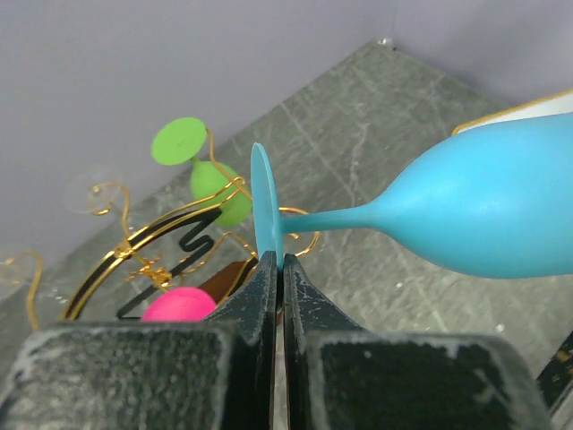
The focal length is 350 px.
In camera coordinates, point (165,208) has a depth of 71.9 centimeters.
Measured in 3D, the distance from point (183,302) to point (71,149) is 40.8 centimeters.
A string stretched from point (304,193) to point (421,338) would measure 67.0 centimeters.
